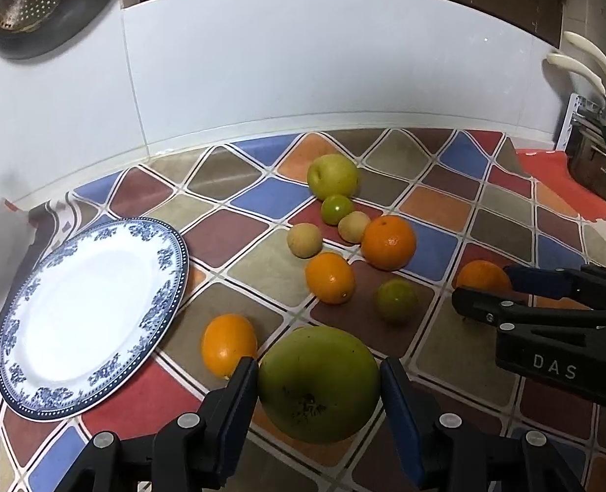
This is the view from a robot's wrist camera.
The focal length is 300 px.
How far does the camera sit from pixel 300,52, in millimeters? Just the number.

307

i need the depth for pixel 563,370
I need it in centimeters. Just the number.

7.3

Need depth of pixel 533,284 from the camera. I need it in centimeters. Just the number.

16.3

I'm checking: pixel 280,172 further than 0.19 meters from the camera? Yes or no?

yes

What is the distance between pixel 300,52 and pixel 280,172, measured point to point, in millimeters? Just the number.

154

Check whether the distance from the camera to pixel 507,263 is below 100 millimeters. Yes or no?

no

